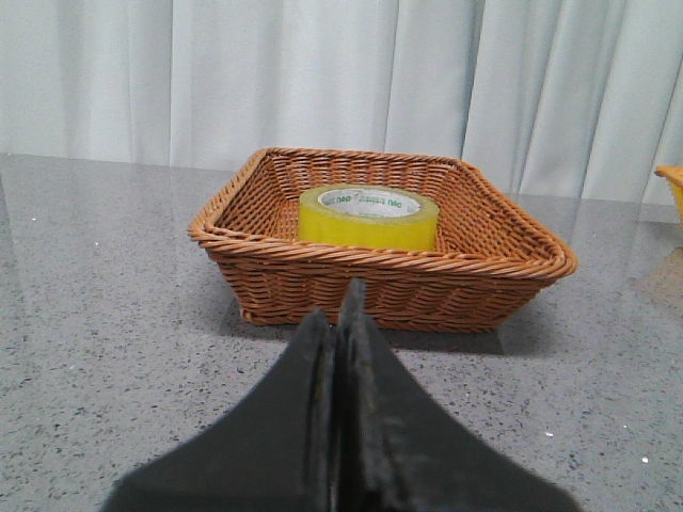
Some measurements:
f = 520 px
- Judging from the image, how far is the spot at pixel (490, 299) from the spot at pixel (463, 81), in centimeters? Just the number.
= 50.2
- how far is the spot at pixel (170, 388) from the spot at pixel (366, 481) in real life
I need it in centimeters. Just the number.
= 23.8
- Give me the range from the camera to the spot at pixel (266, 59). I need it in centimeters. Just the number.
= 73.2
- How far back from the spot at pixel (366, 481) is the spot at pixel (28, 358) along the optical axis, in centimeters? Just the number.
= 22.9
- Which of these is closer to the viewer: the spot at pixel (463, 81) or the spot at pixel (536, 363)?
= spot at pixel (536, 363)
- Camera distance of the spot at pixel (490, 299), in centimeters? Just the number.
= 32.3
